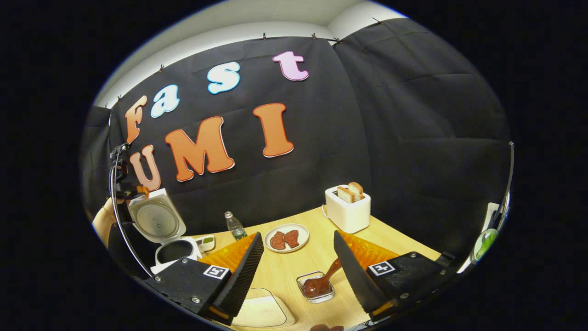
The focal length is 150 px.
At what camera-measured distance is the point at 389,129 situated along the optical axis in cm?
67.6

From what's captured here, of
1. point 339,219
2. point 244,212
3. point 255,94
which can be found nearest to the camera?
point 339,219

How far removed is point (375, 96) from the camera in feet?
2.21

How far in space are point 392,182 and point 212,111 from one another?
1.10 m

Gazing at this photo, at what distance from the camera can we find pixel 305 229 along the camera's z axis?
0.59 metres

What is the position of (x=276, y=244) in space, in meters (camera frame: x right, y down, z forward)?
(-0.080, 0.364, 0.541)

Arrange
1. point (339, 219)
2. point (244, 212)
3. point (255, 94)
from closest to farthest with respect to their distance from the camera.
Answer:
1. point (339, 219)
2. point (255, 94)
3. point (244, 212)

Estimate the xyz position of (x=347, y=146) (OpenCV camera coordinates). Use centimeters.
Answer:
(31.6, -14.6, 84.1)

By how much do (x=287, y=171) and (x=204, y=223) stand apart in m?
0.63

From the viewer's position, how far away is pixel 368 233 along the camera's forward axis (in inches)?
18.52

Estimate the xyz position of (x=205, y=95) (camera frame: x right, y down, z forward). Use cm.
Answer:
(-48.2, -44.1, 58.9)

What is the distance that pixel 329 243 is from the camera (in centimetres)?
49.1

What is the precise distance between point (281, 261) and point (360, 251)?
485mm

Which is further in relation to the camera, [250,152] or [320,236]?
[250,152]

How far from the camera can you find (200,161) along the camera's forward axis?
651 millimetres

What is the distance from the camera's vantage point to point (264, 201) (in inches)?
30.72

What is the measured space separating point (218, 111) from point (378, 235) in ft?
3.16

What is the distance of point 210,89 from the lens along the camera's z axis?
23.14 inches

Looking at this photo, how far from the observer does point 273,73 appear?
2.156ft

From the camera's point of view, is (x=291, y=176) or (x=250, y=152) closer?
(x=250, y=152)

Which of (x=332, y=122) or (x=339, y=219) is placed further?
(x=332, y=122)

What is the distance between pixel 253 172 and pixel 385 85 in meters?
0.93

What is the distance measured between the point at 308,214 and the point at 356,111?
30.20 inches
